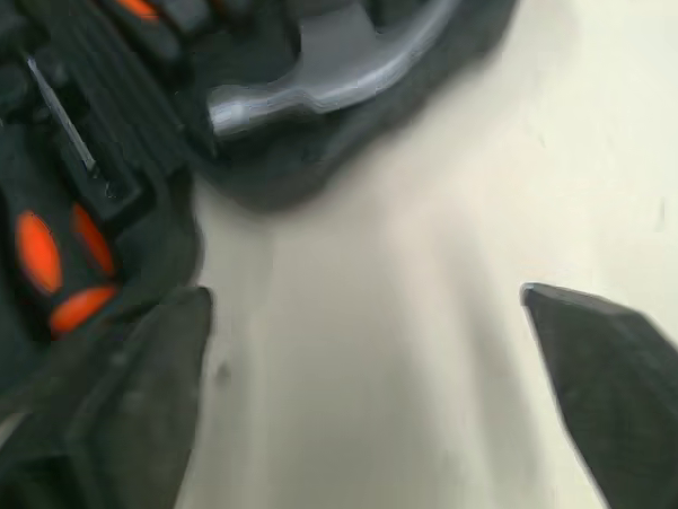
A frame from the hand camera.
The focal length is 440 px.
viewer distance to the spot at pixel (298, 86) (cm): 15
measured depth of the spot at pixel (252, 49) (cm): 17
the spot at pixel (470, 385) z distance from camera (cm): 13
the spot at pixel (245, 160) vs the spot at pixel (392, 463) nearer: spot at pixel (392, 463)
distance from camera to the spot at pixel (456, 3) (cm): 15
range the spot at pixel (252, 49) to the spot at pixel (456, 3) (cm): 8
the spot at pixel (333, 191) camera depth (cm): 16
